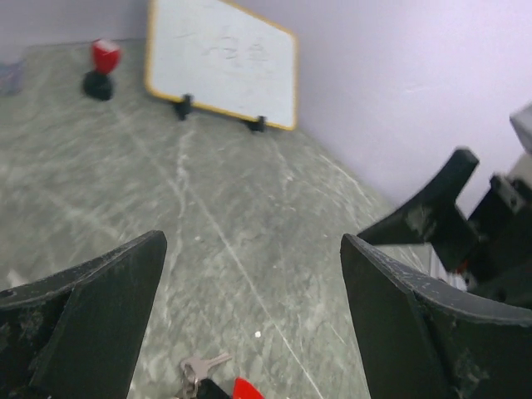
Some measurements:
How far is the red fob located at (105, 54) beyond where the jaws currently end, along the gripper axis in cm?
32.9
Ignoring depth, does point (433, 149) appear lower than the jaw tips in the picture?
no
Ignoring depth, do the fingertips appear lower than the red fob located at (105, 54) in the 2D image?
yes
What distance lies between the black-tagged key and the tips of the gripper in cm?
20.6
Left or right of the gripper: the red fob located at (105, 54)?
left
